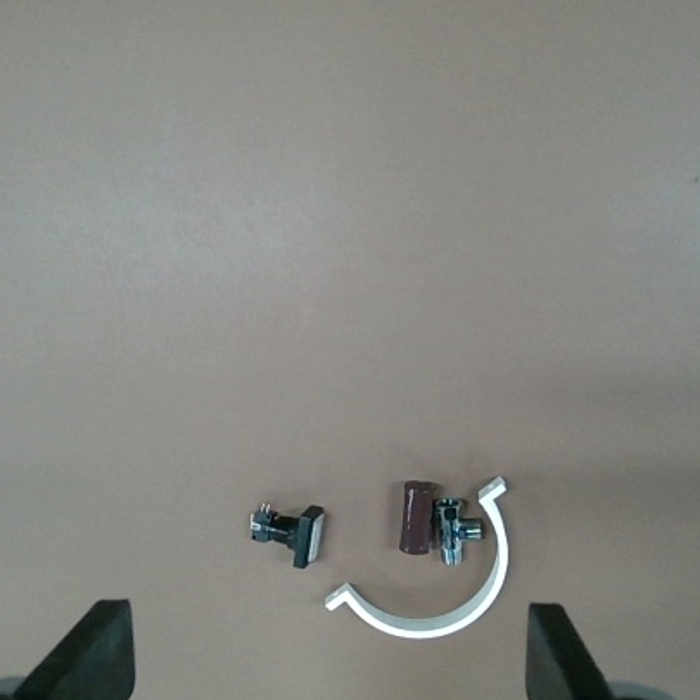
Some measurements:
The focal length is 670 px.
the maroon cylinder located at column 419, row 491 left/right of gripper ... Right.
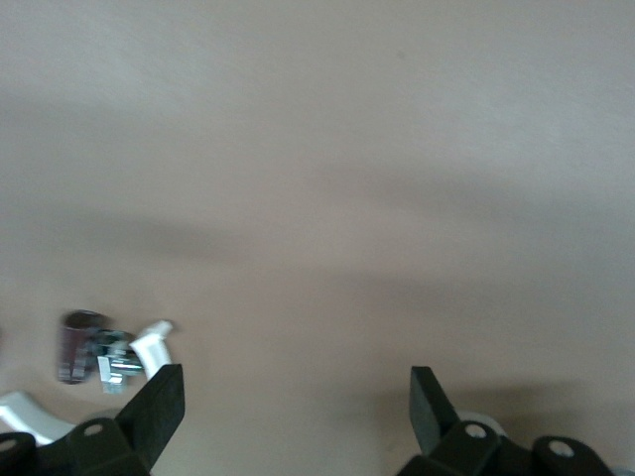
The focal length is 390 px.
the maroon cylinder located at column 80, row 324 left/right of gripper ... Left.
